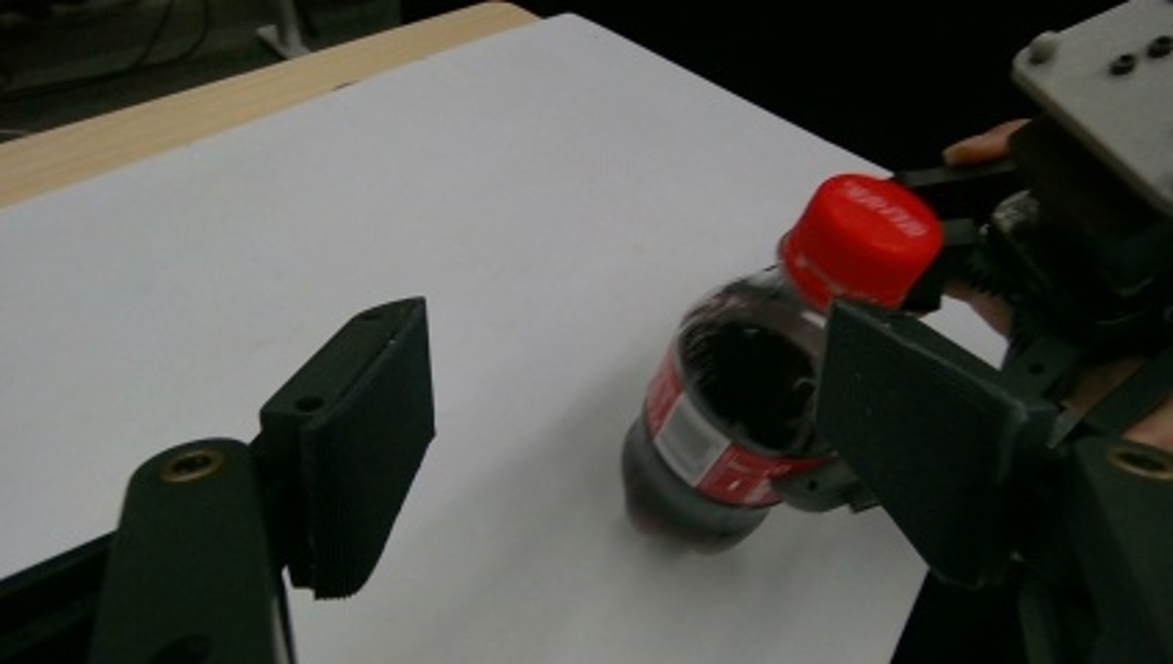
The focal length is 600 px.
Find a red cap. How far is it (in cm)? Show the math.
Pixel: (861, 244)
Edge pixels: (818, 305), (901, 187)
Size in pixels = √((901 − 818)² + (305 − 187)²) = 144 px
True size ≈ 3.5 cm
Distance = focal length × true size ÷ size in pixels = 600 × 3.5 ÷ 144 = 14.6 cm
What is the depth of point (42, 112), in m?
1.175
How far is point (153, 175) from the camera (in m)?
0.365
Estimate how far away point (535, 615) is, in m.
0.241
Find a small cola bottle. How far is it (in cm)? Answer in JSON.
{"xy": [723, 435], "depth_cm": 17.0}
